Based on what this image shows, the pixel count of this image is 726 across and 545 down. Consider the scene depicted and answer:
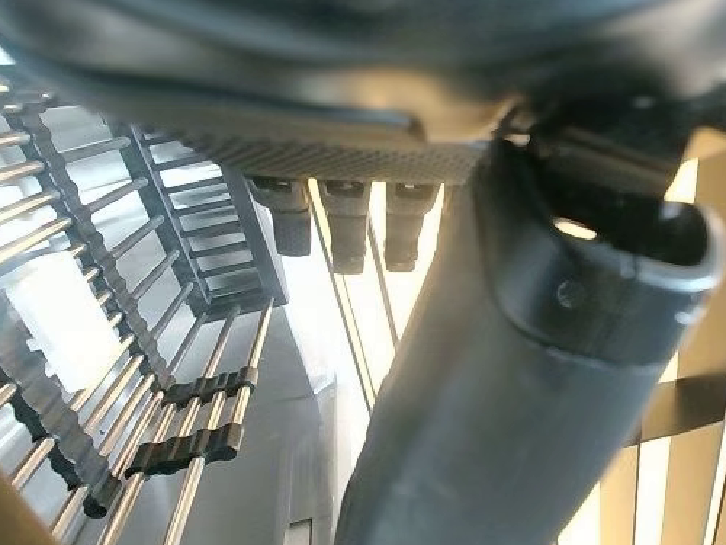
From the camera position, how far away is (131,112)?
63mm

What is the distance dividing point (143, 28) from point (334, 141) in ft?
0.09

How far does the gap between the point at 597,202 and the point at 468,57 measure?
0.078 feet

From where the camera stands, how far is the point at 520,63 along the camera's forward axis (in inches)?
1.97

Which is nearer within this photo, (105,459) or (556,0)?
(556,0)

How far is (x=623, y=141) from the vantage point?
0.05 metres

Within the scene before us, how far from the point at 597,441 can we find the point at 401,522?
0.03 metres

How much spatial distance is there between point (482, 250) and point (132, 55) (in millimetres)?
45

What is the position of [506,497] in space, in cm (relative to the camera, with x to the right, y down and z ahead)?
(2.0, 3.1, 5.8)

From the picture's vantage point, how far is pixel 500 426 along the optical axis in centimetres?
5.3

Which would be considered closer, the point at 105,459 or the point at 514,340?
the point at 514,340

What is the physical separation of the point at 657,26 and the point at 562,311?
0.03m

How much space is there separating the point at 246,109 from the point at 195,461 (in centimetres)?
21.5

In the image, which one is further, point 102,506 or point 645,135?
point 102,506

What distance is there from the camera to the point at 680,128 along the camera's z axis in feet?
0.17

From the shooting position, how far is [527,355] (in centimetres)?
4.8

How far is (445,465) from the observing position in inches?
2.29

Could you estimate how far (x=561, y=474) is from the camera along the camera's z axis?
5.5 cm

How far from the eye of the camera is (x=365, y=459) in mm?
70

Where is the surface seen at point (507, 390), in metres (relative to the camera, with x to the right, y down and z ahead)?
(0.017, 0.014, 0.051)

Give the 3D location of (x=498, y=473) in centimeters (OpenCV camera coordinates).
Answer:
(1.8, 2.7, 5.6)
